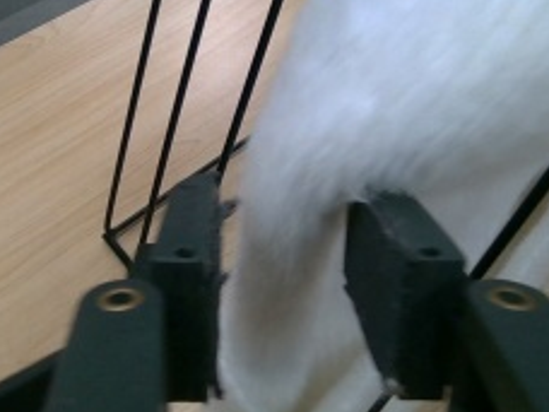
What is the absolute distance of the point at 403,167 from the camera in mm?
94

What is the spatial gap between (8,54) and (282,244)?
356mm

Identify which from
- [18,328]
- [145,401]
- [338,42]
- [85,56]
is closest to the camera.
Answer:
[145,401]

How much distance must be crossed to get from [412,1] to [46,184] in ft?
0.824

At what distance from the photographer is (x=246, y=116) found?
12.91 inches

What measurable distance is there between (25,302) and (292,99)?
21.3 cm

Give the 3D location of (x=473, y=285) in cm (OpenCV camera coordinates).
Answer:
(2.7, 1.1, 7.3)

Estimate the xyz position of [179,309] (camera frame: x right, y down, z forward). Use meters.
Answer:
(-0.014, 0.015, 0.075)

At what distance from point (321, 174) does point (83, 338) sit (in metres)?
0.051

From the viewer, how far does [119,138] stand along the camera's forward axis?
0.318m

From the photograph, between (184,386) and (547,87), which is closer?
(184,386)

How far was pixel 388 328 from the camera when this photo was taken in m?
0.081

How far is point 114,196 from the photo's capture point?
0.902 feet

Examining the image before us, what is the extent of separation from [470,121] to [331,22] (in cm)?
3.1

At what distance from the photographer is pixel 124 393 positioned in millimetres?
53

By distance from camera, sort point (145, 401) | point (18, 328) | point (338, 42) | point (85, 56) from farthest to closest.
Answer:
point (85, 56)
point (18, 328)
point (338, 42)
point (145, 401)

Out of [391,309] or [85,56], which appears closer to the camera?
[391,309]

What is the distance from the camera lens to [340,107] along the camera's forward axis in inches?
3.72

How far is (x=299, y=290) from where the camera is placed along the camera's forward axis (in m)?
0.128

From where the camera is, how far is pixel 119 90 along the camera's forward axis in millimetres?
344

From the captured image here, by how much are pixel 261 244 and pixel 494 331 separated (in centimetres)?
5.4

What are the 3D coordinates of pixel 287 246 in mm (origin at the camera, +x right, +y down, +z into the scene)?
(2, 8, 105)

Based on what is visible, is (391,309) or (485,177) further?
(485,177)
